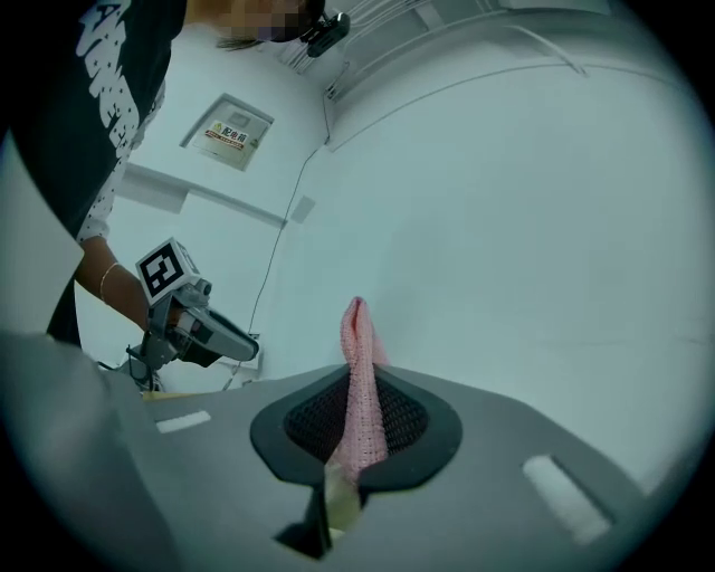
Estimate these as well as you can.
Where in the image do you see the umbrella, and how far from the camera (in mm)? No umbrella in view, so I can't say.
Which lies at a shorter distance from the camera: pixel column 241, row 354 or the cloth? the cloth
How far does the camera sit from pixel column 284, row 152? Around 1003 mm.
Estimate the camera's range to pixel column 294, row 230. Looks like 1125 mm.
